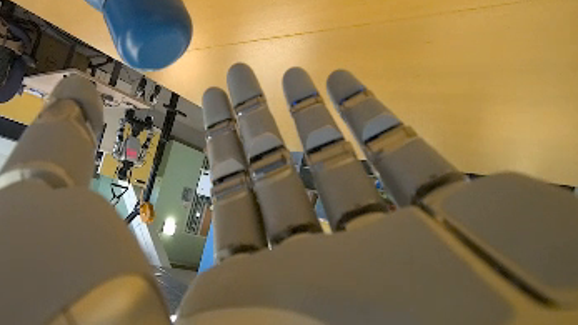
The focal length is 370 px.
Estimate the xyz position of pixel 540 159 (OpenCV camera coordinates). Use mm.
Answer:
(603, -14, 1111)

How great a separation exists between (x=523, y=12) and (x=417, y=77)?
0.251m

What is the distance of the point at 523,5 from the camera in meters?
0.559

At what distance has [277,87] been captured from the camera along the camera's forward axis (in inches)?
40.88

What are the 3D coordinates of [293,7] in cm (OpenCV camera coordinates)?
(0.4, -25.2, 65.9)

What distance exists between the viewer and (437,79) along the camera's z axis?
0.802 meters

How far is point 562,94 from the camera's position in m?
0.764

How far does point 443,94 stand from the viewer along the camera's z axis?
862mm

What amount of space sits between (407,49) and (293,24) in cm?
20.2

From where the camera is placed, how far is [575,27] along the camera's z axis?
0.582 meters

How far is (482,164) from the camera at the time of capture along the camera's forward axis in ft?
4.173

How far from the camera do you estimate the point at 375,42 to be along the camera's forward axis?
28.22 inches

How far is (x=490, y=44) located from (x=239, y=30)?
1.426 ft

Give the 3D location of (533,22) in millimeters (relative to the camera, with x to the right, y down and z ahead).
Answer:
(318, -177, 587)

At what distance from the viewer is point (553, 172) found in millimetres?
1189
